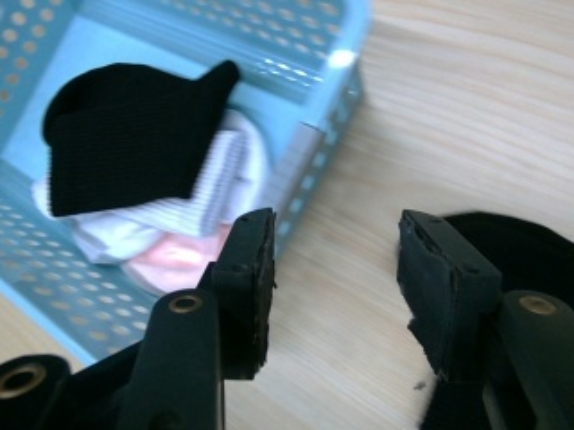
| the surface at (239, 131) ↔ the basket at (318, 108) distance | 9.2 centimetres. |
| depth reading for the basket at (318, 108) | 16.8 centimetres. |
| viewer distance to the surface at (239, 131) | 24.8 centimetres. |
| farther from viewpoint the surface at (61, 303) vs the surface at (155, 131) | The surface at (155, 131). |
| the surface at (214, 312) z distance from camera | 6.9 centimetres. |
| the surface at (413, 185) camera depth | 23.1 centimetres. |
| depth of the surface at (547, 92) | 21.4 centimetres. |
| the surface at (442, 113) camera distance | 23.1 centimetres. |
